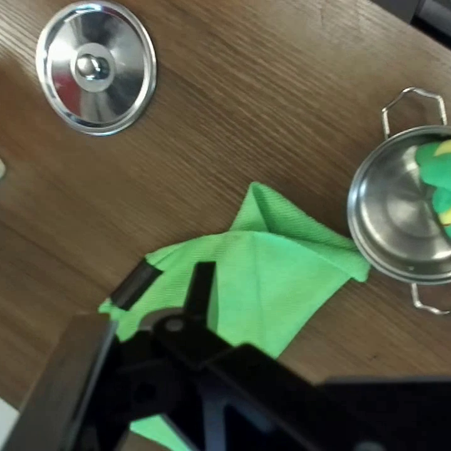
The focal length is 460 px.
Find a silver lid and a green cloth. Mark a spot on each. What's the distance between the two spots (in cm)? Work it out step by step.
Silver lid: at (94, 54), depth ≈ 35.4 cm
Green cloth: at (284, 259), depth ≈ 33.5 cm
Offset across the image ≈ 21.3 cm
Depth offset = 35.4 - 33.5 = 1.9 cm
Distance = √(offset across the image² + depth offset²) = √(21.3² + 1.9²) = 21.4 cm
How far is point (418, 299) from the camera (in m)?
0.331
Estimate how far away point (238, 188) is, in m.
0.347
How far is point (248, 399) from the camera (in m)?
0.087
